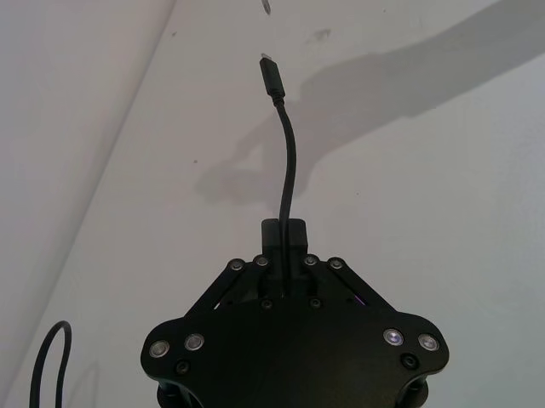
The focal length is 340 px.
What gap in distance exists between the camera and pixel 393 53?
30.9cm

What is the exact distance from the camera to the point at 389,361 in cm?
9.9

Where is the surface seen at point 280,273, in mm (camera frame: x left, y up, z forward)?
(-4, -31, 151)

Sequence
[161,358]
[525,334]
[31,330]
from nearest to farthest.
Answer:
[161,358], [525,334], [31,330]

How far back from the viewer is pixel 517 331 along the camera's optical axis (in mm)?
191

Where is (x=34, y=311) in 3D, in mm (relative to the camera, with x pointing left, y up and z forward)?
(308, -138, 430)

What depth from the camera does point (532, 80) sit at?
0.24 meters

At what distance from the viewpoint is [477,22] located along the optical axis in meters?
0.28

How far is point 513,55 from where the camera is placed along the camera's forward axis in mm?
258

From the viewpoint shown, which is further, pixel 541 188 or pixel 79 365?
pixel 79 365

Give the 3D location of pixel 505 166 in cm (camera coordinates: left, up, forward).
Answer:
(-15.7, 2.7, 22.3)

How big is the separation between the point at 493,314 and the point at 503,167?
3.81 inches

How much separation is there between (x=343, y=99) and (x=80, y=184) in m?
0.41

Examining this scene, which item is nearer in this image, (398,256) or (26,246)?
(398,256)

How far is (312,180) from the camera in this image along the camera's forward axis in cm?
29.4

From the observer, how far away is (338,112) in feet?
1.02

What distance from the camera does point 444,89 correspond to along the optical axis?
0.889ft

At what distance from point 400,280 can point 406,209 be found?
0.05 metres

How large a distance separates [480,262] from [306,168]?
0.503 ft

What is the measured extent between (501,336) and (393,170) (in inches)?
5.10

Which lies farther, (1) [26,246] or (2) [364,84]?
(1) [26,246]

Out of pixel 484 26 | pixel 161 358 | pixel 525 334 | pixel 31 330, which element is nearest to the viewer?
pixel 161 358

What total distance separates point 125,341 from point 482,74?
402 millimetres
